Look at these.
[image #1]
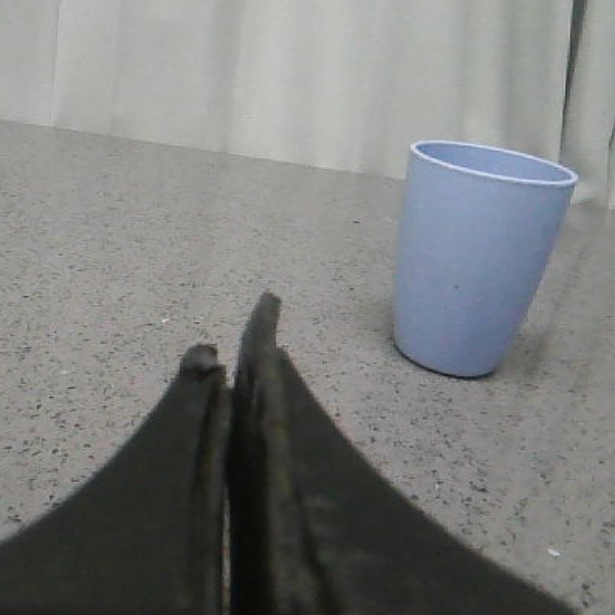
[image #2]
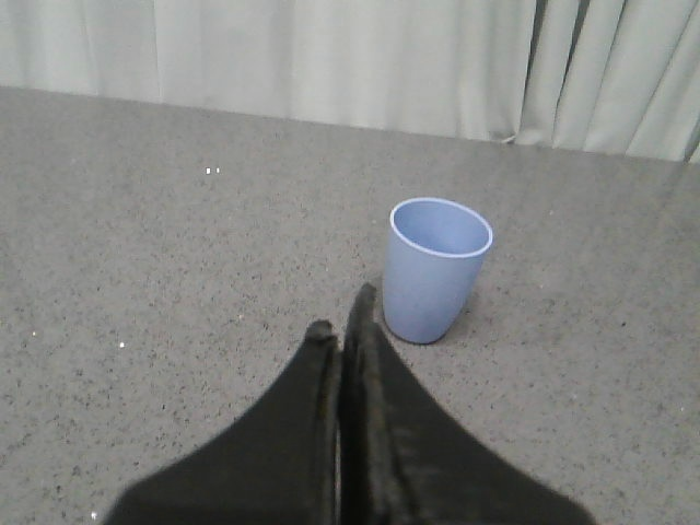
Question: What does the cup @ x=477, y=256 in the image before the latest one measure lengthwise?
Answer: 123mm.

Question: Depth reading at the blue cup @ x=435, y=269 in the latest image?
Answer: 382mm.

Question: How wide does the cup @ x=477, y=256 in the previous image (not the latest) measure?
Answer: 69mm.

